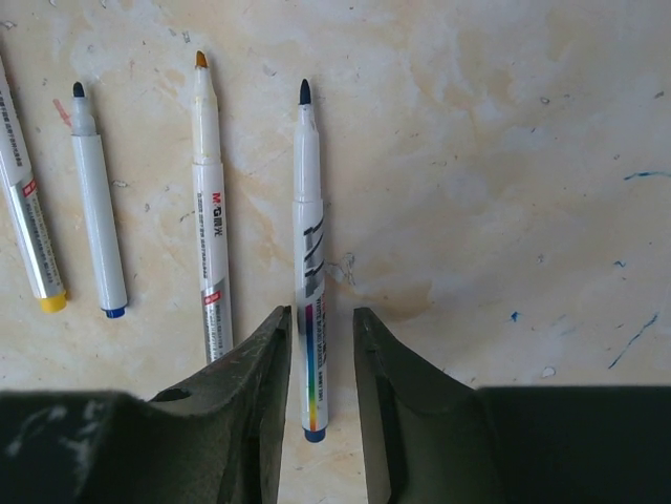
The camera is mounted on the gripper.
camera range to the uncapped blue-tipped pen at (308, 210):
5.2 inches
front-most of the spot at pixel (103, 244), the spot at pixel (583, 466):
the spot at pixel (583, 466)
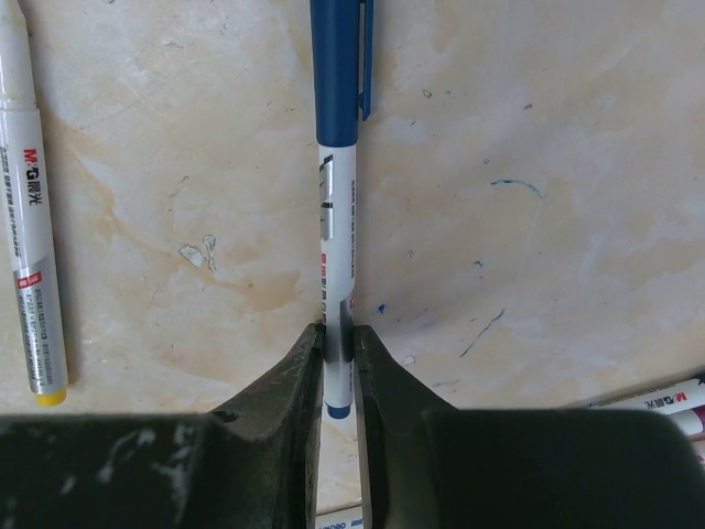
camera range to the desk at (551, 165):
5.0 inches
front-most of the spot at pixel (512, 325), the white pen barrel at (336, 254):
the white pen barrel at (336, 254)
